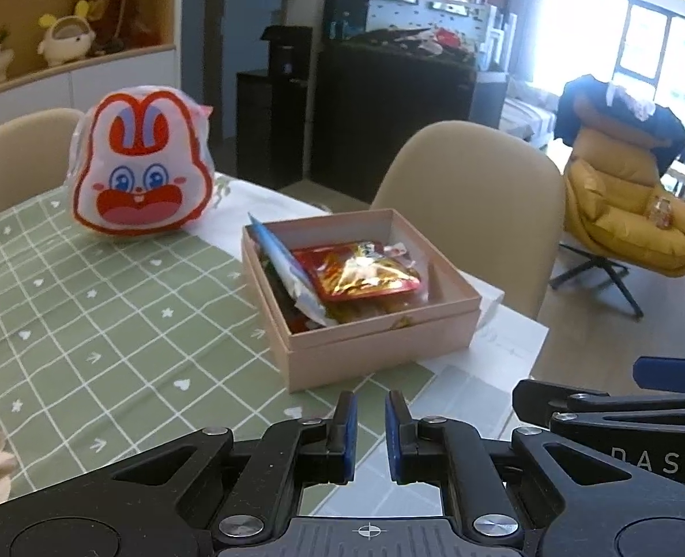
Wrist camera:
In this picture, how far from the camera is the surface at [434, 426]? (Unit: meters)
0.105 m
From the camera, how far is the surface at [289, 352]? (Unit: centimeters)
35.3 cm
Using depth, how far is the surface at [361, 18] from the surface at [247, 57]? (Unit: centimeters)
96.4 cm
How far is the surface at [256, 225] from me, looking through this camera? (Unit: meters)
0.443 m
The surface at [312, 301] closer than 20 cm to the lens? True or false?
False
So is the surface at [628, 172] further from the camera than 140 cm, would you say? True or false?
True
